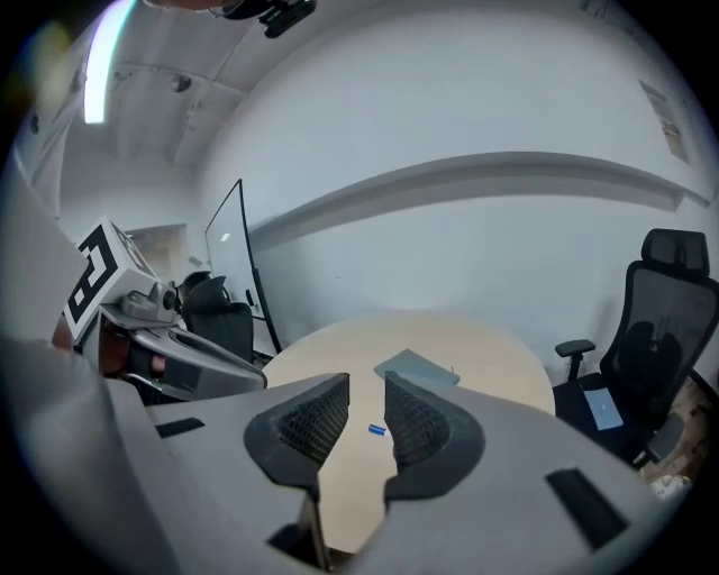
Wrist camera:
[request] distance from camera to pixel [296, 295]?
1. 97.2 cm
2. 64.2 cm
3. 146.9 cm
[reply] 3
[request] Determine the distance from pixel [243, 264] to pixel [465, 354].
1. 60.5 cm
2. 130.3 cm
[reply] 2
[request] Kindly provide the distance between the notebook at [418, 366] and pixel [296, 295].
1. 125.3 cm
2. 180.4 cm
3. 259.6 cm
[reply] 1
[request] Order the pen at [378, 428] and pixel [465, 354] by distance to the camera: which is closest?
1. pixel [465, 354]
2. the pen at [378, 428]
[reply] 2
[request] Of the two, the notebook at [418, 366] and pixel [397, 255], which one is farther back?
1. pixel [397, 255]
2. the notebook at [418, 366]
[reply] 1
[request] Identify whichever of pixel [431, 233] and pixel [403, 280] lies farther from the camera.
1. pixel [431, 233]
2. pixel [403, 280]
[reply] 2
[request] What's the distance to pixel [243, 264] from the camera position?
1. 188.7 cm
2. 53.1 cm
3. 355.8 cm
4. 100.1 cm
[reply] 4
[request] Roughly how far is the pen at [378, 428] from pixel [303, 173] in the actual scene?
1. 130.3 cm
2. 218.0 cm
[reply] 1
